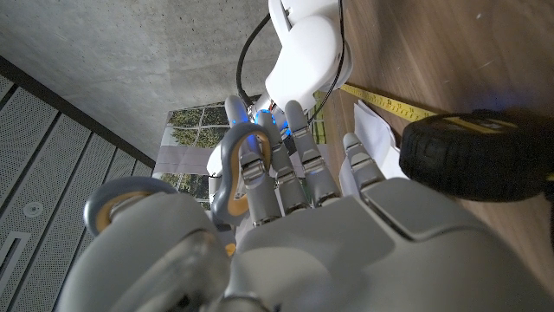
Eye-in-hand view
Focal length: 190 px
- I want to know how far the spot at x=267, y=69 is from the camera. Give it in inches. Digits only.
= 40.2
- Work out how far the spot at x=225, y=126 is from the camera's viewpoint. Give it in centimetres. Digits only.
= 103.7
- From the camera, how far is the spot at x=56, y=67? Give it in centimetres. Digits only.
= 99.4
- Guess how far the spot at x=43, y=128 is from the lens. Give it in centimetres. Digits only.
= 109.1
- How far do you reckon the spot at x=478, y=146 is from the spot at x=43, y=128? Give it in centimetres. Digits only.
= 172.5
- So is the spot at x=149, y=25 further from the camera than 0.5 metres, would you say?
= yes
